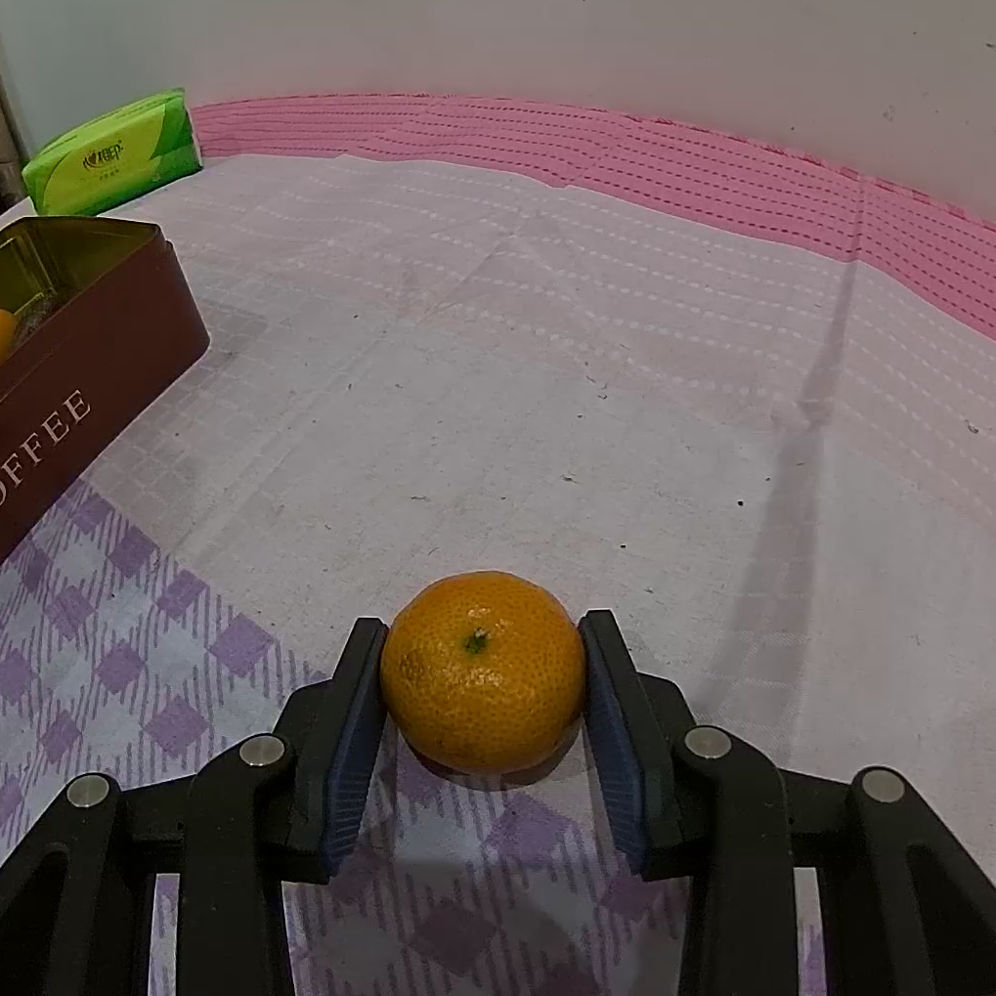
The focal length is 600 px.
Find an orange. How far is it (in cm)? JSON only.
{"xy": [481, 661], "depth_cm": 9.4}
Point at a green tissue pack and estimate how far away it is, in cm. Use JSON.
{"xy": [134, 149], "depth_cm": 32.1}
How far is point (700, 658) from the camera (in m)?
0.12
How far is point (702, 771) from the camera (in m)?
0.07
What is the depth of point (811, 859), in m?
0.06
